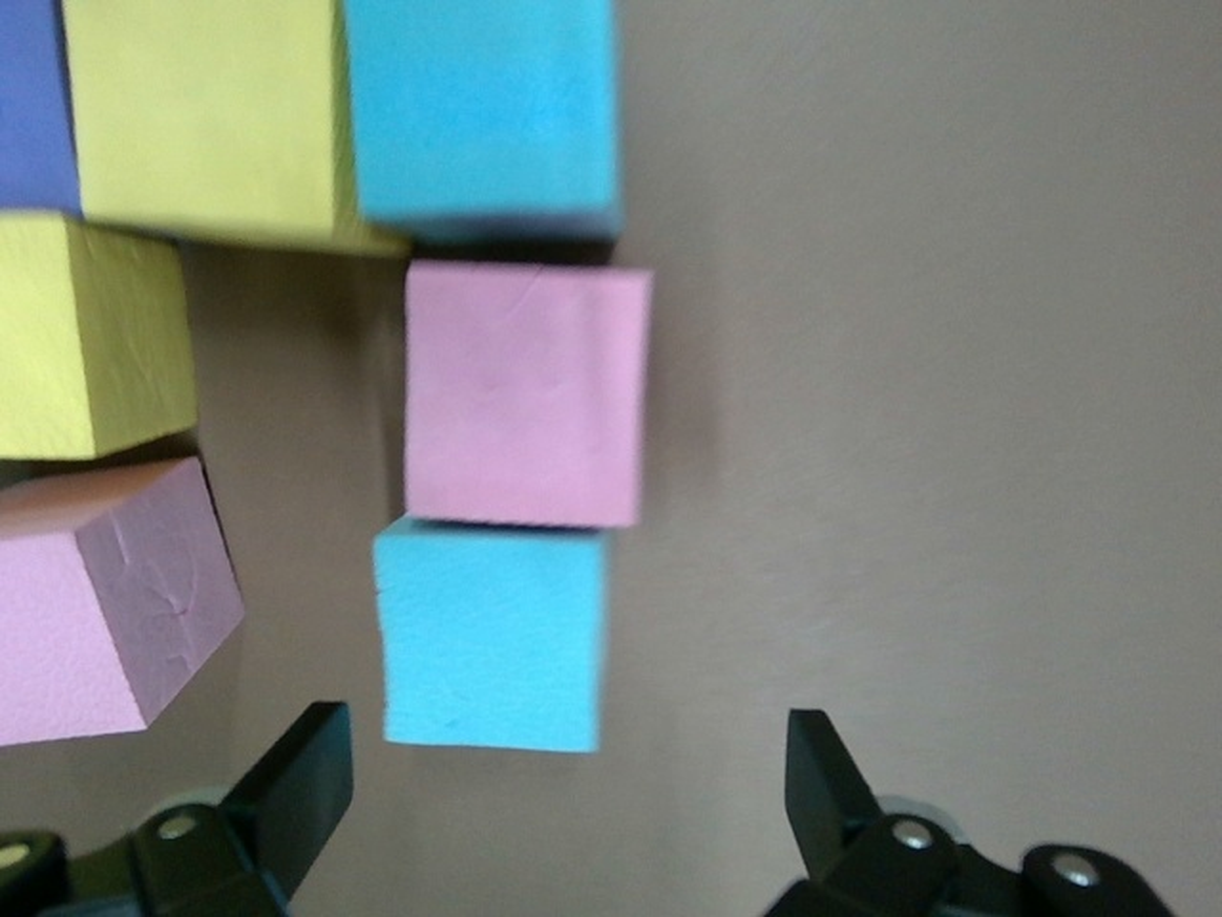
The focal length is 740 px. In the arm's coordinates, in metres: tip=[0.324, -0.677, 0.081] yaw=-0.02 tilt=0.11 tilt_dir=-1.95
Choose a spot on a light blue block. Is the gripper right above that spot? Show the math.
Light blue block: at (489, 612)
Spot straight below the gripper: (579, 694)
Gap right in the picture ≈ -0.022 m
Gap up in the picture ≈ 0.022 m
Picture right, in the arm's axes = (cos(yaw), sin(yaw)) = (cos(-0.02), sin(-0.02)) = (1.000, -0.020)
Picture up, in the arm's axes = (-sin(yaw), cos(yaw)) = (0.020, 1.000)
Move = gap right * picture right + gap up * picture up = -0.022 * (1.000, -0.020) + 0.022 * (0.020, 1.000) = (-0.022, 0.022) m
Goal = tip + move = (0.324, -0.677) + (-0.022, 0.022) = (0.302, -0.655) m
Length of the move = sqrt((-0.022)^2 + 0.022^2) = 0.031 m
Lined up (within 0.02 m)? 0.031 >= 0.02, so no
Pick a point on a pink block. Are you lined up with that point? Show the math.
Pink block: at (524, 352)
Spot straight below the gripper: (579, 694)
Gap right in the picture ≈ -0.012 m
Gap up in the picture ≈ 0.086 m
Picture right, in the arm's axes = (cos(yaw), sin(yaw)) = (cos(-0.02), sin(-0.02)) = (1.000, -0.020)
Picture up, in the arm's axes = (-sin(yaw), cos(yaw)) = (0.020, 1.000)
Move = gap right * picture right + gap up * picture up = -0.012 * (1.000, -0.020) + 0.086 * (0.020, 1.000) = (-0.010, 0.086) m
Goal = tip + move = (0.324, -0.677) + (-0.010, 0.086) = (0.314, -0.591) m
Length of the move = sqrt((-0.010)^2 + 0.086^2) = 0.087 m
Lined up (within 0.02 m)? 0.087 >= 0.02, so no
